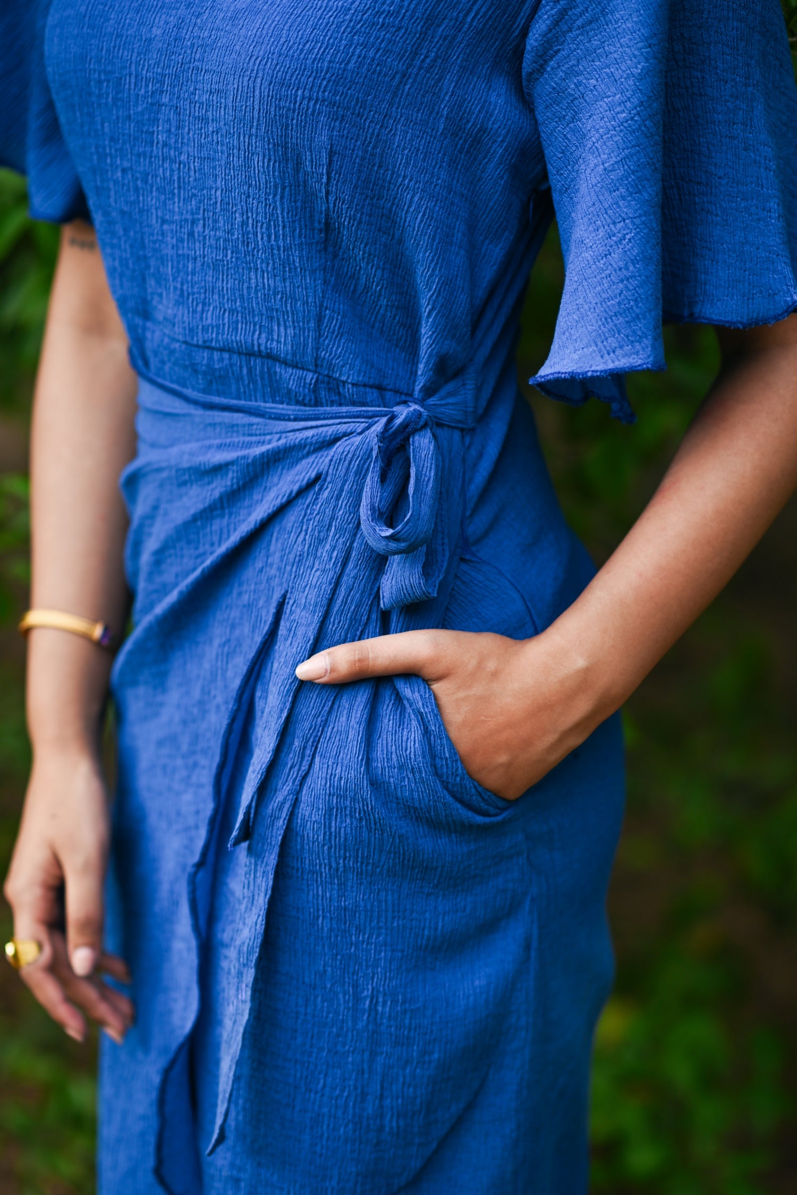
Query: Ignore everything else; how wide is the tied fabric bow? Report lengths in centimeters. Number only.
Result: 4.2
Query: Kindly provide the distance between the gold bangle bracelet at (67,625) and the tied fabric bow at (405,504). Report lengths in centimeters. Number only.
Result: 26.8
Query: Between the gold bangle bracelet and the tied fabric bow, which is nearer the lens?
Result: tied fabric bow
